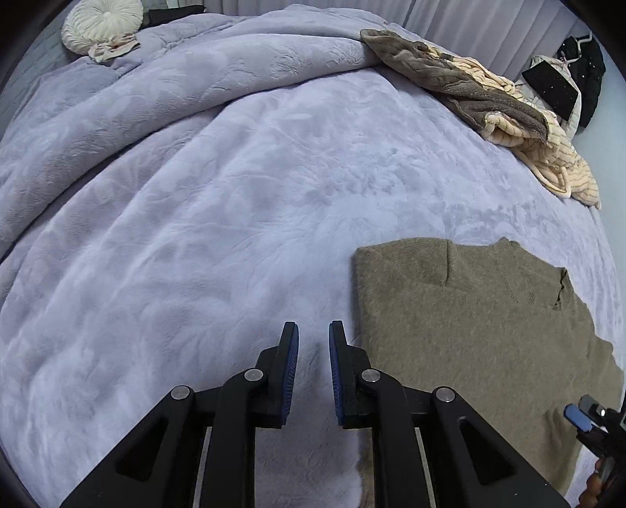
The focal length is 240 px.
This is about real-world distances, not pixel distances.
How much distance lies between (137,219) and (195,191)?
0.06 m

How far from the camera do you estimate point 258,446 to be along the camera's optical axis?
11.7cm

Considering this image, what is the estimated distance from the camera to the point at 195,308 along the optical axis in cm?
14.3

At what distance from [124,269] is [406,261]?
220mm

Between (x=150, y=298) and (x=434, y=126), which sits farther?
(x=434, y=126)

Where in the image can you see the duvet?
(156, 78)

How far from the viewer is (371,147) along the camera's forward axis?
0.734ft

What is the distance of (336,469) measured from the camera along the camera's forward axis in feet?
0.38

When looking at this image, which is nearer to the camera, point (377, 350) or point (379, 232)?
point (377, 350)

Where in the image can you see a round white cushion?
(104, 21)

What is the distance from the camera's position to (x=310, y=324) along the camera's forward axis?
154mm

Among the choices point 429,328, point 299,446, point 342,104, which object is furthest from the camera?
point 342,104

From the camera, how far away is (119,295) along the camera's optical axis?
0.13 metres

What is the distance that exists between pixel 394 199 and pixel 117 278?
0.24 m

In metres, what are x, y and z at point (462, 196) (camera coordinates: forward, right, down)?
(0.223, 0.163, -0.075)

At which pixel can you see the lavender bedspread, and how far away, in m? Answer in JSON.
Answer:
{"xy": [196, 234], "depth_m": 0.161}

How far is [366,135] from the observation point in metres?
0.23

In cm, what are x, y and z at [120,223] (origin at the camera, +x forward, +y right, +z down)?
(15.1, -16.3, -3.4)

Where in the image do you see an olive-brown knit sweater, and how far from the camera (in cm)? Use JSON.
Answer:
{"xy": [469, 344], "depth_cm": 15.6}

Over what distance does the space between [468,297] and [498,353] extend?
6.3cm

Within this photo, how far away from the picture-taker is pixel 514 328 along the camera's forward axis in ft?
0.55
